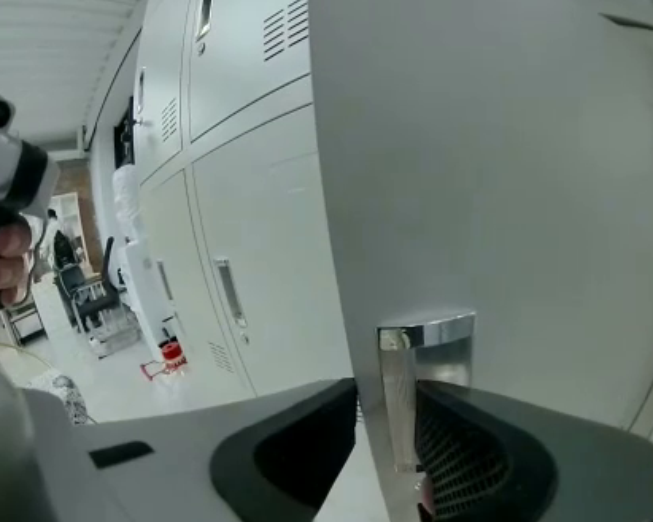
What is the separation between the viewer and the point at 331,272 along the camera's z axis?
245mm

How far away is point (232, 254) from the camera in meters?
0.34

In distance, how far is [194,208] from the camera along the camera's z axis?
0.38m

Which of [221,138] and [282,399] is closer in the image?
[282,399]

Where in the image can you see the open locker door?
[506, 172]

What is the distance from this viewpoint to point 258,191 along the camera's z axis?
0.914ft

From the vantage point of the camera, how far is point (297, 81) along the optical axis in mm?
213

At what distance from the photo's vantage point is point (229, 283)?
1.183ft

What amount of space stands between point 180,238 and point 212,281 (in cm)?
12.1

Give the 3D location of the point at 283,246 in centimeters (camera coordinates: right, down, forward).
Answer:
(-4.8, -1.6, 27.5)

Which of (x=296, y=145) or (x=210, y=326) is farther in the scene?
(x=210, y=326)

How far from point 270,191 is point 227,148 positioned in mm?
99

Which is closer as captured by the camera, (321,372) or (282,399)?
(282,399)

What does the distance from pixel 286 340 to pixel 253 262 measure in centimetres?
11.0

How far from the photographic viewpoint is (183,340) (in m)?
0.58

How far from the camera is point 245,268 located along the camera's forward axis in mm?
327

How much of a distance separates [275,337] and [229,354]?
0.17 metres

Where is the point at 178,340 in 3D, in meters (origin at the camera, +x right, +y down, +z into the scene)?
(-0.404, 0.204, 0.609)

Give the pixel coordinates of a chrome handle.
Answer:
[426,333]
